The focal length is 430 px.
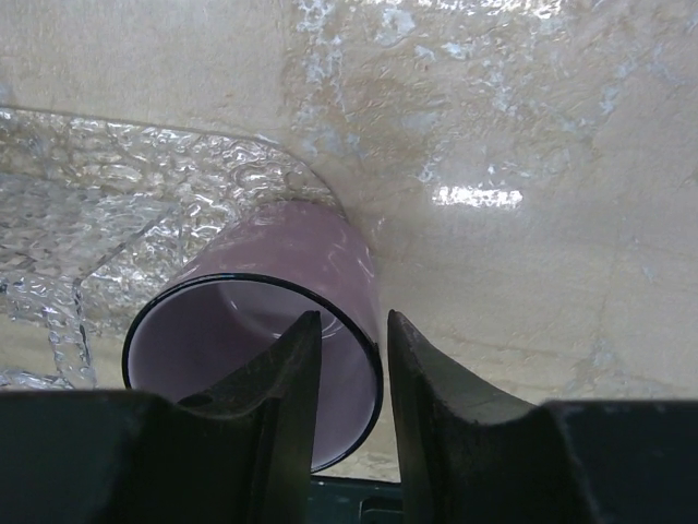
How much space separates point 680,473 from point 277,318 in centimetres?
20.0

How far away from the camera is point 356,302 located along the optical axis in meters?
0.145

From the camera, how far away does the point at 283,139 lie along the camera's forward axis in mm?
196

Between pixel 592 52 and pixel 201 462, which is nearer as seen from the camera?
pixel 201 462

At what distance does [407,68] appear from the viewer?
0.589ft

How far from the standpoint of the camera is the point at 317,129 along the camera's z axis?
19.3cm

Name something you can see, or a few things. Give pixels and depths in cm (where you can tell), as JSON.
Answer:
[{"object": "clear bumpy tray", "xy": [164, 197]}, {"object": "purple cup", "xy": [295, 257], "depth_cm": 14.5}]

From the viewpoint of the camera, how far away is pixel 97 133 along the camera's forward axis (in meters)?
0.199

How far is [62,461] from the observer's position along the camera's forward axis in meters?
0.031

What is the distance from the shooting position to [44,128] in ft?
0.653

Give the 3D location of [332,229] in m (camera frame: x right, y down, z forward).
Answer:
(-0.011, -0.017, 0.186)

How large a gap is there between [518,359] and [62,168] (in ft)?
0.848

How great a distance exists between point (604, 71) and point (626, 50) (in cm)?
1.0

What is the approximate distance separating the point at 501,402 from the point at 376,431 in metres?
0.219

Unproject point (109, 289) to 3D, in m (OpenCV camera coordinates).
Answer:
(-0.138, 0.012, 0.236)

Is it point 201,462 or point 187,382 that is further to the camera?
point 187,382

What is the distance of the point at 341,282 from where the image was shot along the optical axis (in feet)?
0.486

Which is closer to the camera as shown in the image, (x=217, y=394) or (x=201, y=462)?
(x=201, y=462)
